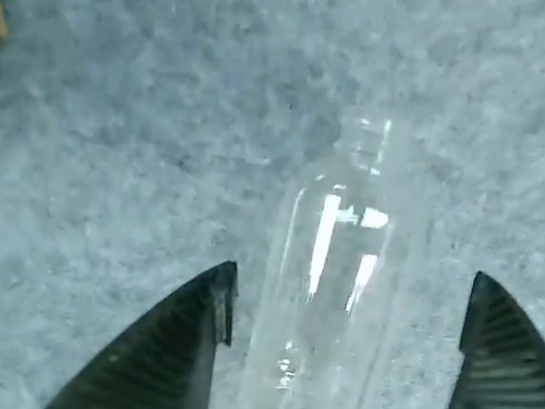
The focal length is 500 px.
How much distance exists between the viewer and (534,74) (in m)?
0.15

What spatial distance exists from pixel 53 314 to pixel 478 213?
0.487 feet

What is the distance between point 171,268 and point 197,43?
0.246 feet

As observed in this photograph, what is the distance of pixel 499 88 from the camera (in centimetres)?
14.9

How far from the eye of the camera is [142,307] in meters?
0.18

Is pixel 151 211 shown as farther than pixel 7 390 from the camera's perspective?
No

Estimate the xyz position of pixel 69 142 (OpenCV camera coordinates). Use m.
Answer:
(-0.062, -0.019, 0.157)

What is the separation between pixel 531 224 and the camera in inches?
6.46

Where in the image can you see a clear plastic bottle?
(327, 254)

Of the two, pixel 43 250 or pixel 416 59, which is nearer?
pixel 416 59

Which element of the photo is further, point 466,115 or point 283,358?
point 283,358

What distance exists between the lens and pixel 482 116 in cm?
15.2

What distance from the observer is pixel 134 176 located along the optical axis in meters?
0.16

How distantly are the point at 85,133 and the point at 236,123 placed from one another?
0.152 feet

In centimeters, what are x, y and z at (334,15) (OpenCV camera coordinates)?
(1.8, -5.4, 14.2)

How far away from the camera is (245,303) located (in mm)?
177

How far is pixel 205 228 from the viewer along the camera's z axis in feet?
0.55
